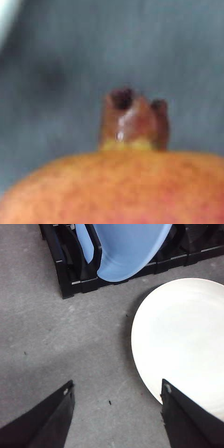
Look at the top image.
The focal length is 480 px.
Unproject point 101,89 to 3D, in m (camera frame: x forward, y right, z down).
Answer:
(0.165, -0.003, -0.008)

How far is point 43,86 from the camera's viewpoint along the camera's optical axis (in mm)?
166

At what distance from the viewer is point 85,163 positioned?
96 millimetres

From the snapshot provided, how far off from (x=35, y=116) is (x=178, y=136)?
5.0cm

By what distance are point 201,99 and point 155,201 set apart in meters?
0.083

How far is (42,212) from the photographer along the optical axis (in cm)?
8.9

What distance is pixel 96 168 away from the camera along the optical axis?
3.68 inches

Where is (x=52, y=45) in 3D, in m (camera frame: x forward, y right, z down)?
(0.165, -0.020, -0.022)

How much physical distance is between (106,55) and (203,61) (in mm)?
33

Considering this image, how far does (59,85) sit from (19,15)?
0.026 meters

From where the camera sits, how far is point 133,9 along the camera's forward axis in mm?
161

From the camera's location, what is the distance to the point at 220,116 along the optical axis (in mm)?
163

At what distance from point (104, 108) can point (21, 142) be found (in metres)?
0.069

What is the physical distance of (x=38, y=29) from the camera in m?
0.164

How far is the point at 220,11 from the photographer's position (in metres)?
0.159

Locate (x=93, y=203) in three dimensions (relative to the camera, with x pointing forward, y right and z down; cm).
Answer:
(8.6, -0.3, 1.7)

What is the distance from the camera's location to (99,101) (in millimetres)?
166
